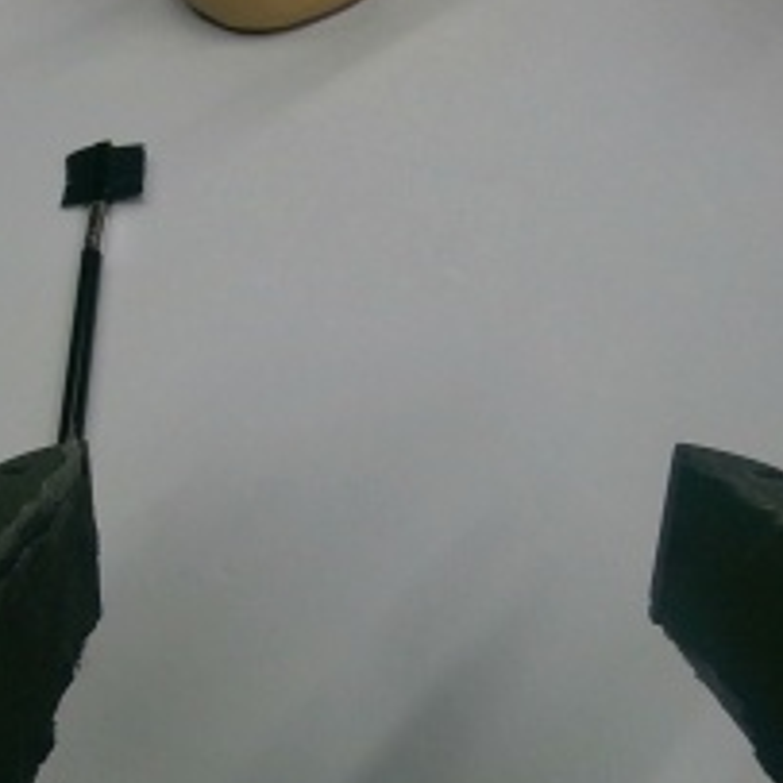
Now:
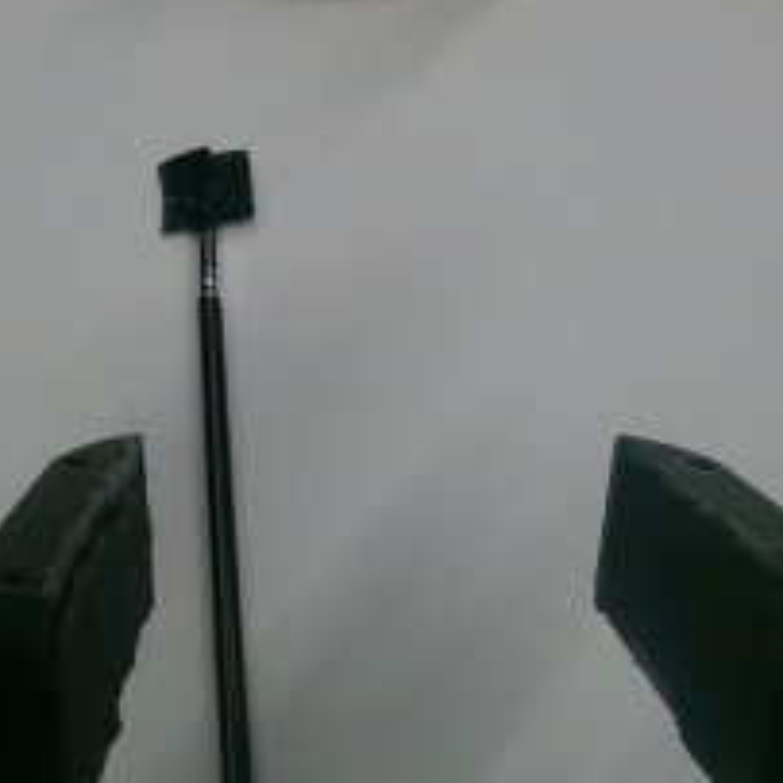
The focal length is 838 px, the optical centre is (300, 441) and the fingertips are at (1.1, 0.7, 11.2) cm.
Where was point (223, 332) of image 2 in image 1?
[101, 282]
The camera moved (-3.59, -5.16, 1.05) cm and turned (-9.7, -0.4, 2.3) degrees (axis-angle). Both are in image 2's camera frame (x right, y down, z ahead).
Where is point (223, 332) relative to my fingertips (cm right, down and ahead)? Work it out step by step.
In image 1: (101, 282)
Lens distortion: small
Without the rotation = (101, 282) rotated by (9.7, 0.4, -2.3) degrees = (88, 138)
Parallax in y = 138 - 332 = -194 px
Pixels from centre = 138 - 441 = -303 px
Depth = (focal length * move down - pixels from centre * move ahead) / parallax = (838 * (-5.16) - (-303) * 1.05) / (-194) = (-4324.08 - (-318.15)) / (-194) = -4005.93 / (-194) = 20.6 cm
Right of the camera = (x - centre x) * depth / focal length = (223 - 300) * 20.6 / 838 = -1.9 cm
Down from the camera = (y - centre y) * depth / focal length = (332 - 441) * 20.6 / 838 = -2.7 cm
Offset = (right, down, depth) - fingertips = (-1.9, -2.7, 20.6) - (1.1, 0.7, 11.2) = (-3.0, -3.4, 9.4) cm
If I closed now, would that point be between the fingertips? no
